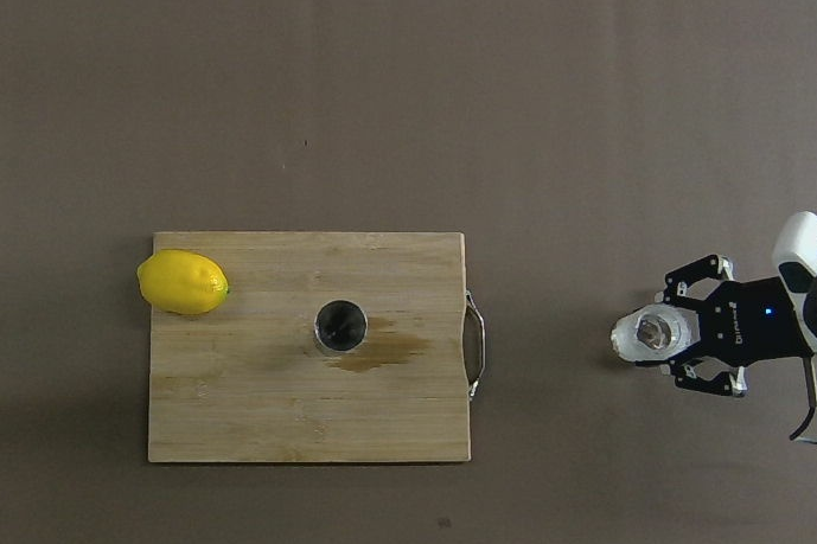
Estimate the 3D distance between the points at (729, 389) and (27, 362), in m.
0.706
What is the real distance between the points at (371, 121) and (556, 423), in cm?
38.5
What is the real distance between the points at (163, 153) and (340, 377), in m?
0.315
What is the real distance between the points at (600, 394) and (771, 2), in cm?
49.8
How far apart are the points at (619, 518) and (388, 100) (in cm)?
51.7
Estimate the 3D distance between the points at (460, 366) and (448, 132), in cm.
26.3
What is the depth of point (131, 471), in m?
0.852
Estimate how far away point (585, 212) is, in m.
0.895
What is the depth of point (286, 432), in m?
0.844
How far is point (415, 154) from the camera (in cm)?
90.1
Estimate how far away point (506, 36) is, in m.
0.928
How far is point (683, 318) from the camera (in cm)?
82.2
